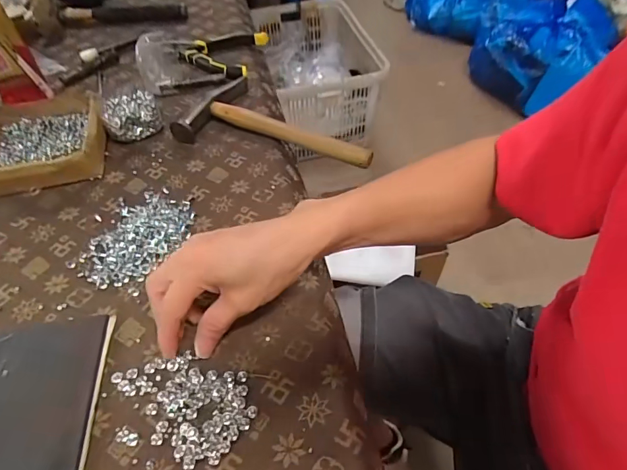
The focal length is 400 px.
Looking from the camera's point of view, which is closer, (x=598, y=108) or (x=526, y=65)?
(x=598, y=108)

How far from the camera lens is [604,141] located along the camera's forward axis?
0.773ft

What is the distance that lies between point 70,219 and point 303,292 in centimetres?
27.2

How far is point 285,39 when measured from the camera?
1.814m

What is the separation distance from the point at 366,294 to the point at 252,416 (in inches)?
9.78

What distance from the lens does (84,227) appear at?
0.433m

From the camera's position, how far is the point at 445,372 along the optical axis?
44.9 centimetres

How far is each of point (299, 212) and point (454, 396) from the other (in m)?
0.289

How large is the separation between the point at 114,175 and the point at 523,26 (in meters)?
1.755

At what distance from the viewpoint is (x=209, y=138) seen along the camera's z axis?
51.7 cm

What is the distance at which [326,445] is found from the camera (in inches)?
11.24

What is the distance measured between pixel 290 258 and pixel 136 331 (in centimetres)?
15.8

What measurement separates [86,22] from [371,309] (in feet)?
2.273

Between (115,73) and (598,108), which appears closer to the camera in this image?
(598,108)

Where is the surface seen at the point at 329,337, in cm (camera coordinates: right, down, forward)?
(1.4, 8.8, 34.1)

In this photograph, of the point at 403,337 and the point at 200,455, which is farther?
the point at 403,337

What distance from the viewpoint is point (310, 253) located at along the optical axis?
12.47 inches

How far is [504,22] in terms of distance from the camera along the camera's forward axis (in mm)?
1639

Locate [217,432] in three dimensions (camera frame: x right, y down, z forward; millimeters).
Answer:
(-71, 147, 293)

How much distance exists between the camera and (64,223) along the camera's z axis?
437 mm

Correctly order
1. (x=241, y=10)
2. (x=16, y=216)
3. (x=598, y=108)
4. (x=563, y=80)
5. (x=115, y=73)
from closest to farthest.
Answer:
1. (x=598, y=108)
2. (x=16, y=216)
3. (x=115, y=73)
4. (x=241, y=10)
5. (x=563, y=80)

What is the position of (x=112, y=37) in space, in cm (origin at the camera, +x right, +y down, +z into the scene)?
(-33.8, -33.1, 69.9)

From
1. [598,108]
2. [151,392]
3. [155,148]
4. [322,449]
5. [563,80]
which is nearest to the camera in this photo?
[598,108]
